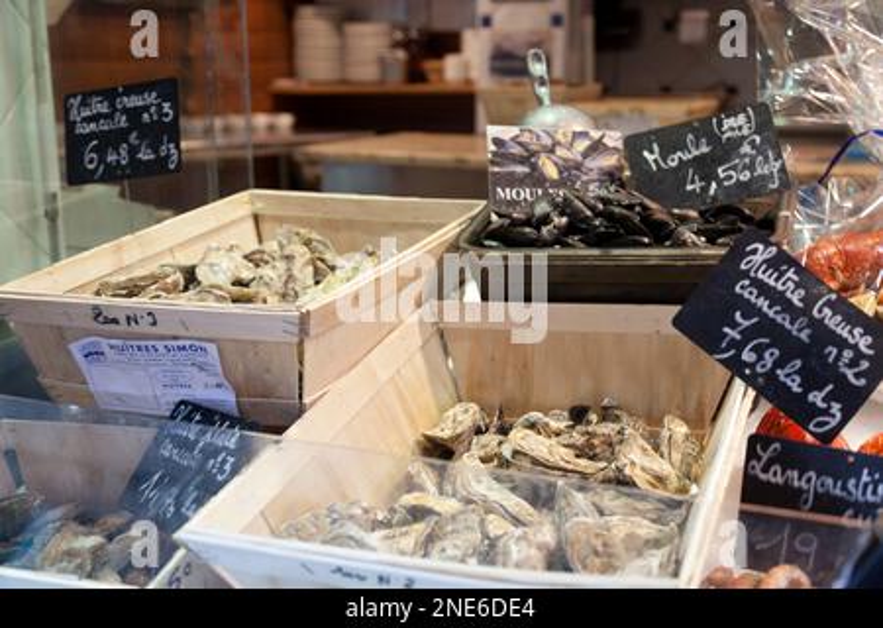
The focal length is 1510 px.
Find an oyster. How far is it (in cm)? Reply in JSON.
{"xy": [621, 546], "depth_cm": 117.4}
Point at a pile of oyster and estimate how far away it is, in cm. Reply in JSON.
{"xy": [538, 511], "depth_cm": 123.5}
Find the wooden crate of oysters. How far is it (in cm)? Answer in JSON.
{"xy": [495, 462], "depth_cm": 138.0}
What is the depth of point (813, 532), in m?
1.142
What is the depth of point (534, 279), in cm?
150.9
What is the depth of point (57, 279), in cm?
149.8
